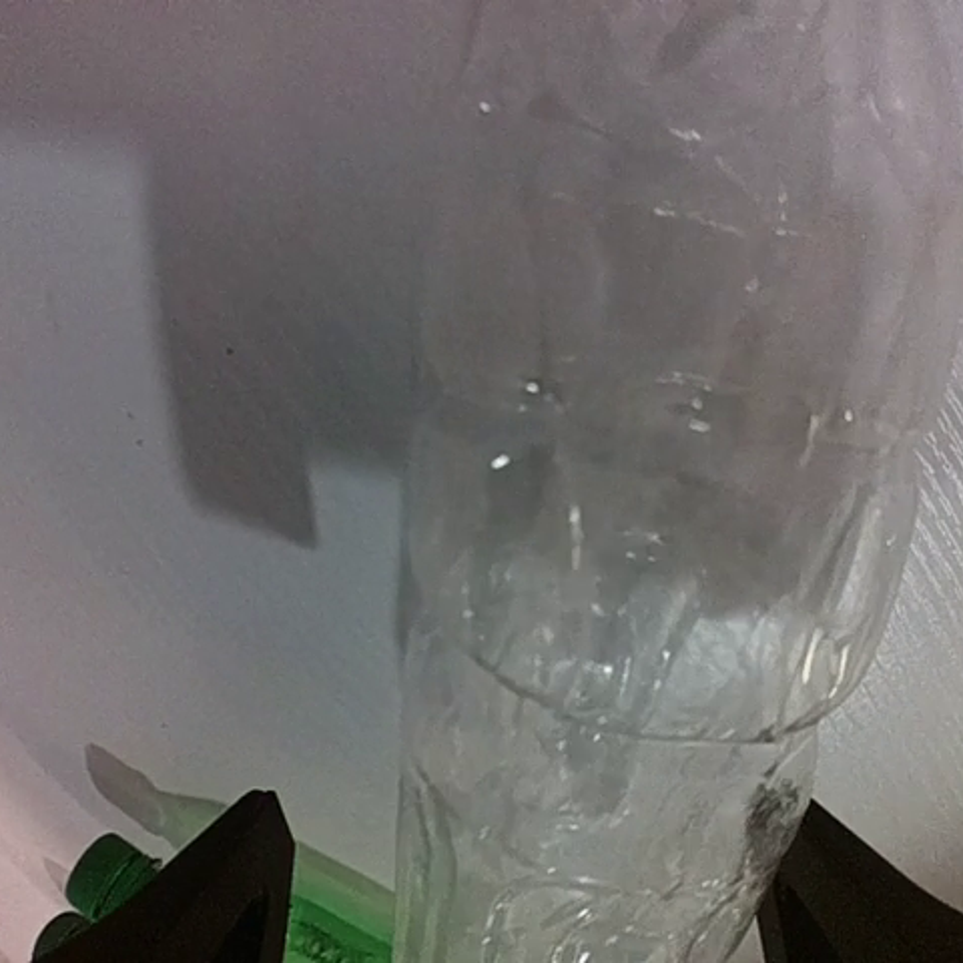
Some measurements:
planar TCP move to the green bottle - 51 mm left, then 100 mm down
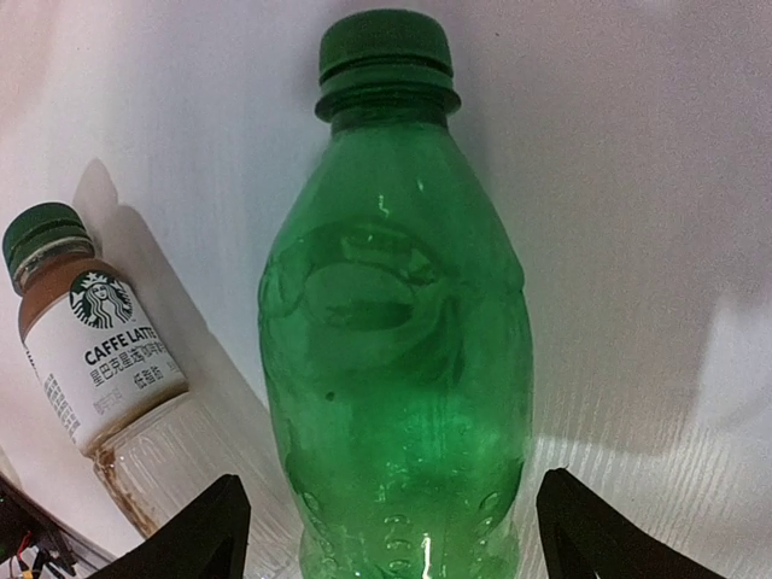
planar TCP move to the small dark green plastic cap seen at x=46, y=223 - 133 mm left, then 59 mm up
